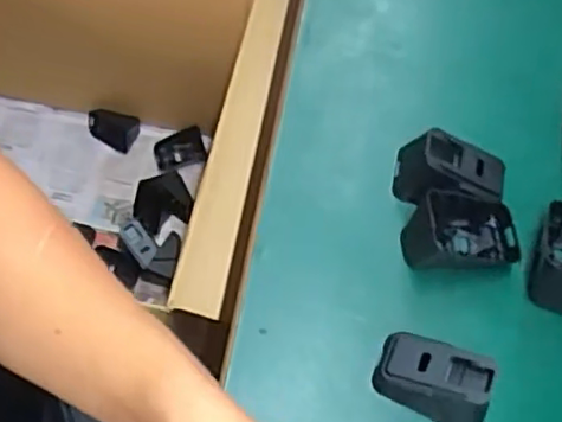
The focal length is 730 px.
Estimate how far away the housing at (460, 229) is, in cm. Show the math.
Edges: (400, 233), (517, 233)
Real span ≈ 7.5 cm
Span in pixels = 517 − 400 = 117 px
Distance from the camera = focal length × real span / span in pixels = 730 × 7.5 / 117 = 46.8 cm
